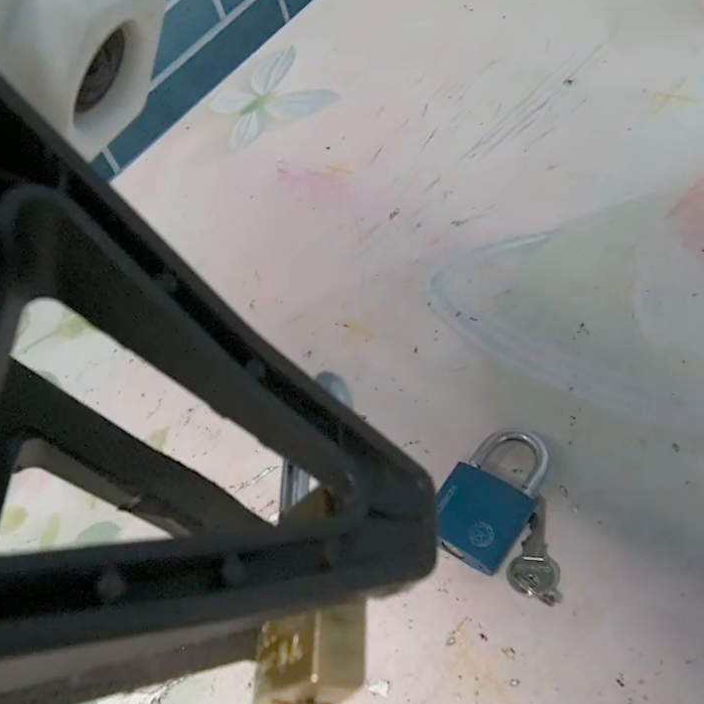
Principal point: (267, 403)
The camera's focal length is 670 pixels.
Where would the small silver key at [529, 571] be in the camera's coordinate system (x right, y forward, z up)? Give x, y, z in cm. Answer: (9.8, 27.7, -4.9)
If the camera's axes are x right, y forward, z up, what are the coordinates of the padlock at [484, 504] relative to the camera, in cm? Answer: (8.1, 28.4, -2.4)
